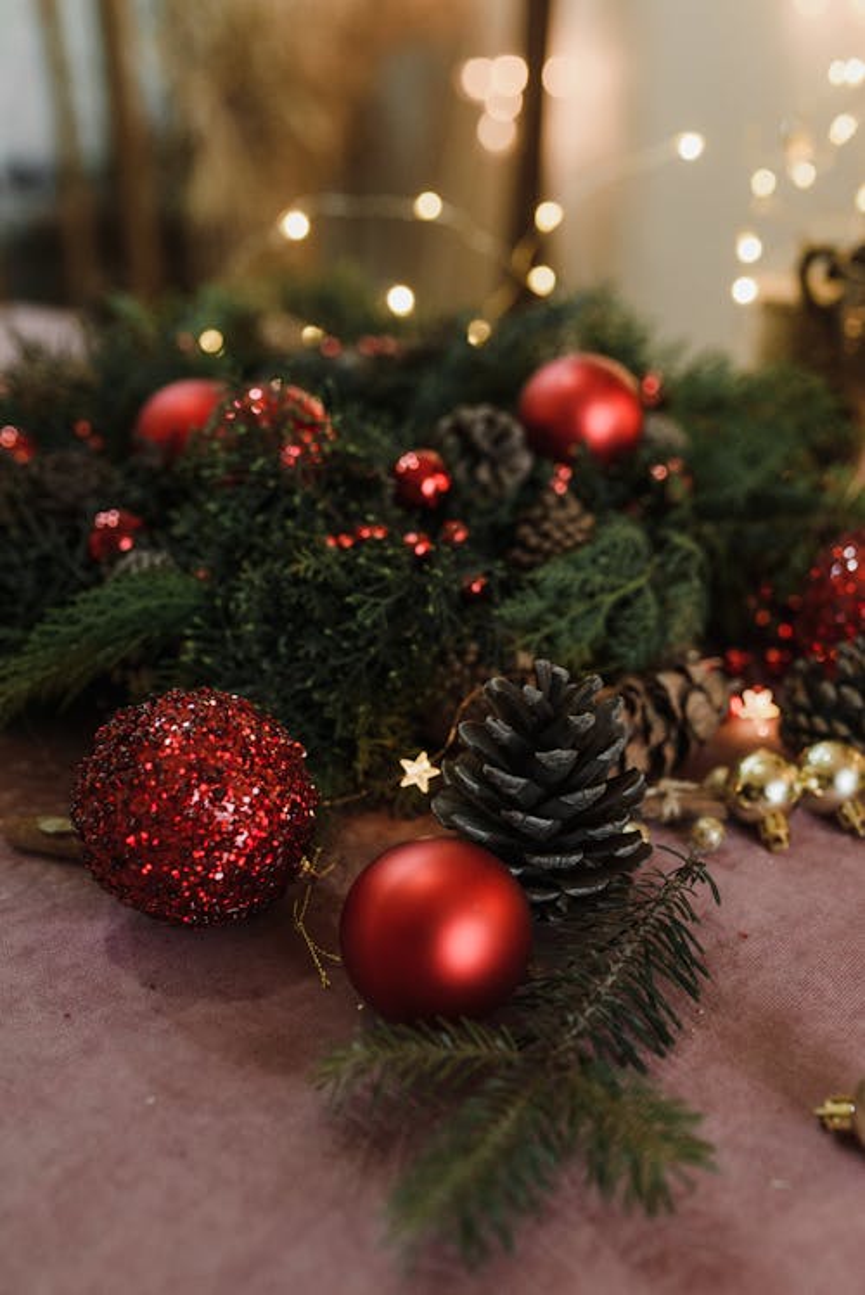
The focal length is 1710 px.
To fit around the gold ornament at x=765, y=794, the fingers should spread 2.8 centimeters.
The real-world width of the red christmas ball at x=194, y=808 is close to 7.9 centimeters.
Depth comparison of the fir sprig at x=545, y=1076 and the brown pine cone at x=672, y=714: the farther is the brown pine cone.
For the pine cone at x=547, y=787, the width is 6.9 centimeters.
